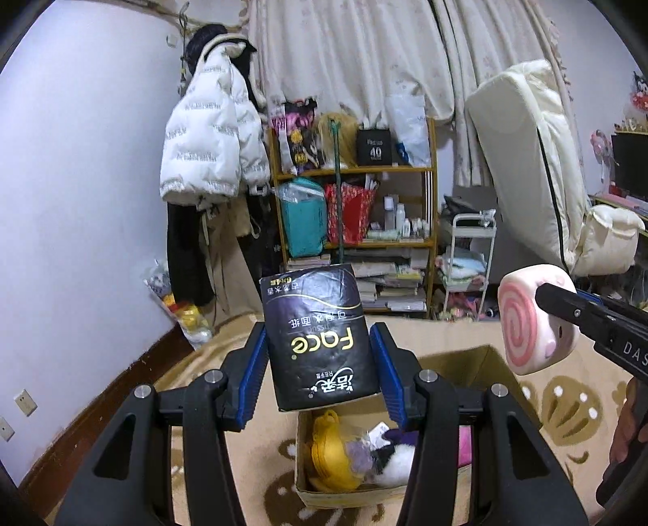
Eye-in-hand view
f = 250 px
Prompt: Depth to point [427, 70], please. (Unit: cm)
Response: 85 cm.

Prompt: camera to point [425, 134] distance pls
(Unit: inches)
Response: 34 in.

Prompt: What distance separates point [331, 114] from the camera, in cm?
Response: 96 cm.

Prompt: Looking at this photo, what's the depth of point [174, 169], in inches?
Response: 25 in.

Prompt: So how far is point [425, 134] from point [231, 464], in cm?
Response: 116 cm.

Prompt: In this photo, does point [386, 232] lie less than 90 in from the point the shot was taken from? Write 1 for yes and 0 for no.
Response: 1

